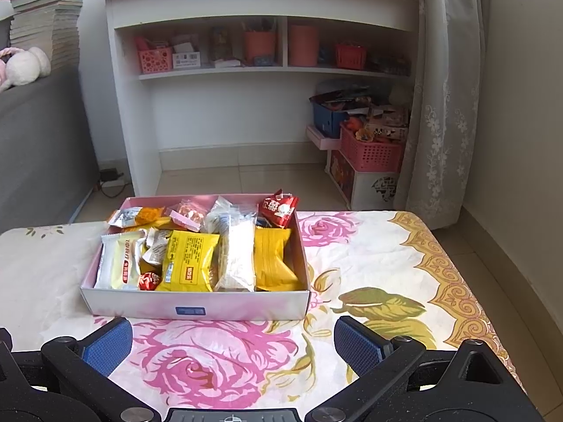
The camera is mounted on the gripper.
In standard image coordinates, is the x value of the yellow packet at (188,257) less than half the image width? yes
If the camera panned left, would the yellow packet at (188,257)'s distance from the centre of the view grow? no
